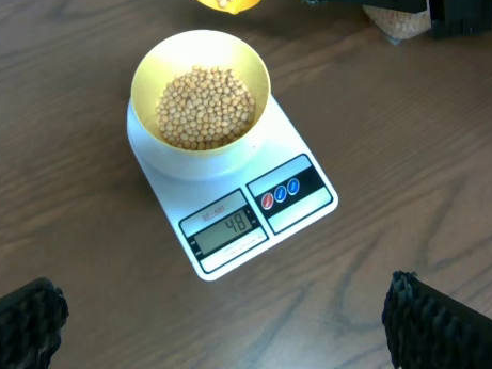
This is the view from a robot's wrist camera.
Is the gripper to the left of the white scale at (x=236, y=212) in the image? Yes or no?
yes
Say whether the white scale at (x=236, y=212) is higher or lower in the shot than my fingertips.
higher
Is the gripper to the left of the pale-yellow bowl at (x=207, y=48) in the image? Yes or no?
no
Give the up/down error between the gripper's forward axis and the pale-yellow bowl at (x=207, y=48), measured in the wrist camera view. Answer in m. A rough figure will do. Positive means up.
+0.04
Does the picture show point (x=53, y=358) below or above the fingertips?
below
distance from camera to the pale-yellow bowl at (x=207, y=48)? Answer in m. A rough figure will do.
0.33
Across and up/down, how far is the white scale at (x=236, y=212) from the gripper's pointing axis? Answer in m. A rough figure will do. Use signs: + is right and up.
[+0.01, -0.10]
